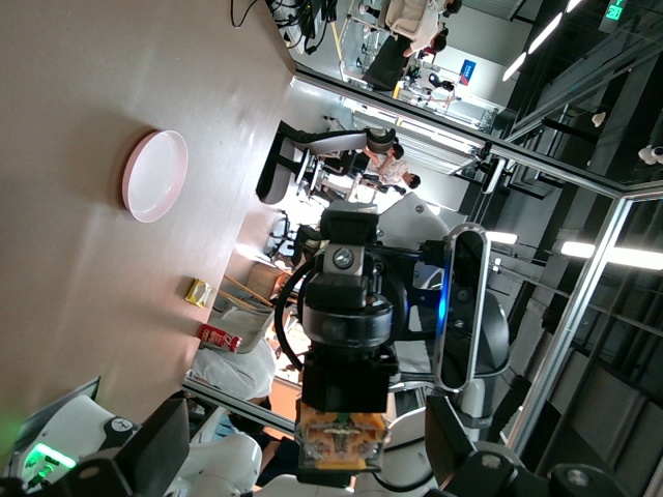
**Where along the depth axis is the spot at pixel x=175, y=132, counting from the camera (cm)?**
78.6 centimeters

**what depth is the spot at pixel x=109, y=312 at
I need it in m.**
0.803 meters

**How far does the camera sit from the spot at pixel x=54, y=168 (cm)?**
53.9 centimeters

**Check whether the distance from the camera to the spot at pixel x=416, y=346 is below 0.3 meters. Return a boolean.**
false

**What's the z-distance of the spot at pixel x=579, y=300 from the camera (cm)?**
145.3 centimeters

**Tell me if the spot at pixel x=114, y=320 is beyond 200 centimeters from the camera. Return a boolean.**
false

